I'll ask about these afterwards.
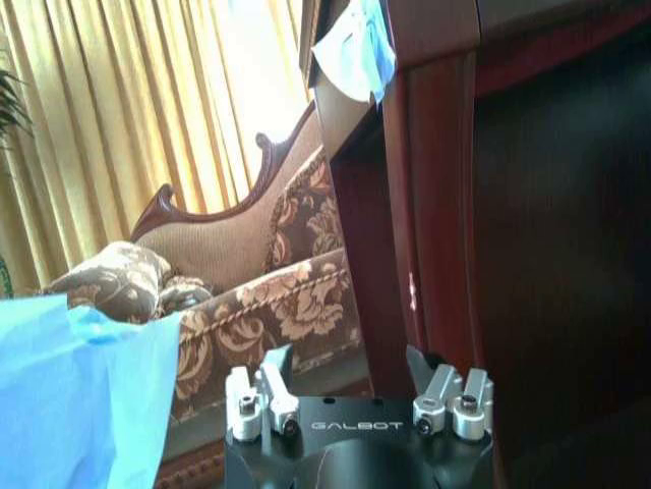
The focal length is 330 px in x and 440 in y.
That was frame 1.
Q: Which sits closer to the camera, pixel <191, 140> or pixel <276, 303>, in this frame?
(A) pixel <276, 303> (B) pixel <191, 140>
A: A
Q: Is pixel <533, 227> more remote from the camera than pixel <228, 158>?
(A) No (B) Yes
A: A
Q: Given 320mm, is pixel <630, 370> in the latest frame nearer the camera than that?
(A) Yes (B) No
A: B
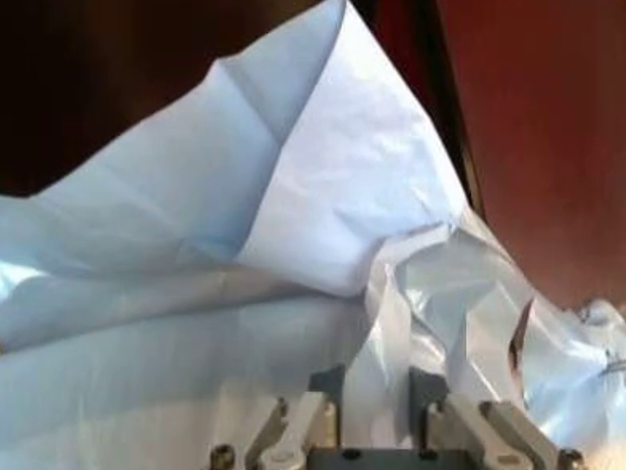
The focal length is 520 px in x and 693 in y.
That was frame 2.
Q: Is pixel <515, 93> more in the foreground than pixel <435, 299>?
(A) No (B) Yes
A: A
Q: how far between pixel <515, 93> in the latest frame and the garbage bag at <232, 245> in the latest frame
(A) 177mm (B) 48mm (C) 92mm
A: A
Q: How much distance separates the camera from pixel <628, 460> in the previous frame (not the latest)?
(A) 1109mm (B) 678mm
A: B
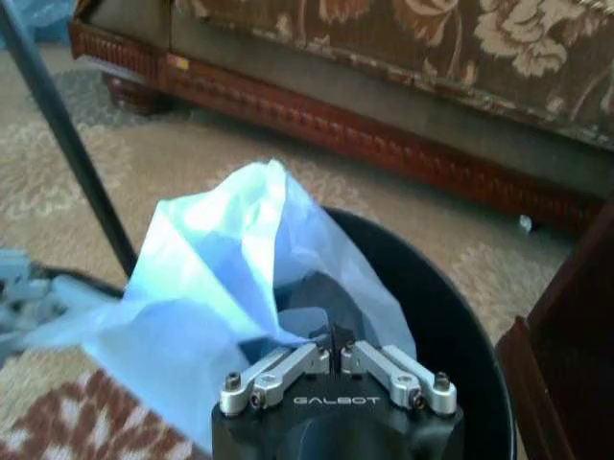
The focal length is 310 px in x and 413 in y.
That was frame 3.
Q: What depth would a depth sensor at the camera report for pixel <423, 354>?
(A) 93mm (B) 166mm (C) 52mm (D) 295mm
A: D
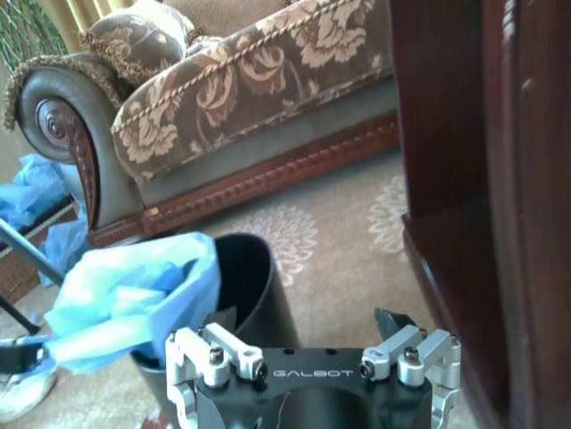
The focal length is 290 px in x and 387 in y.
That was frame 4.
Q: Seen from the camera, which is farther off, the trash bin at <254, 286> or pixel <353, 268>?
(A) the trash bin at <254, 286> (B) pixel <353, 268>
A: B
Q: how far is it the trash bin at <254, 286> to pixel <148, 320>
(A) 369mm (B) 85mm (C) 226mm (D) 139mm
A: C
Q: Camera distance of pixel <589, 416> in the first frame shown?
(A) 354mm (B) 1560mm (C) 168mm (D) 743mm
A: D
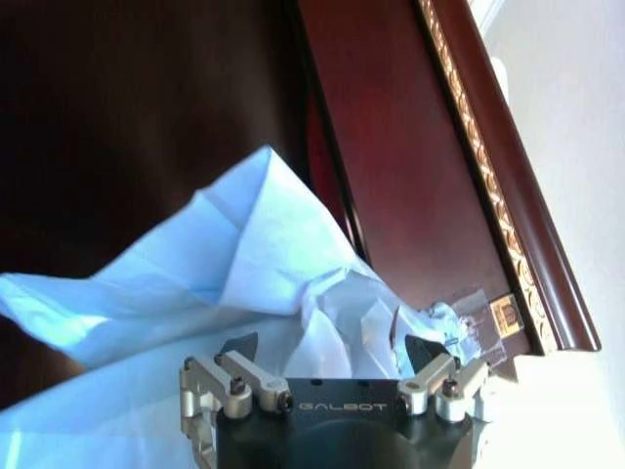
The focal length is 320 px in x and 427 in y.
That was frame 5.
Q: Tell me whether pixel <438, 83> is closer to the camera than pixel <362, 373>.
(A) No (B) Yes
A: A
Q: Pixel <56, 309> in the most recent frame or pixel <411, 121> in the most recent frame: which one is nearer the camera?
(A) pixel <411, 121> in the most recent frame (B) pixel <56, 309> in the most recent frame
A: B
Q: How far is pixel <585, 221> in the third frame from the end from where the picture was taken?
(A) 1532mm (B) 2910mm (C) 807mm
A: C
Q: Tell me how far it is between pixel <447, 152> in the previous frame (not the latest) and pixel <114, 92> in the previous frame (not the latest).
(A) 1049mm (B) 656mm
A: A
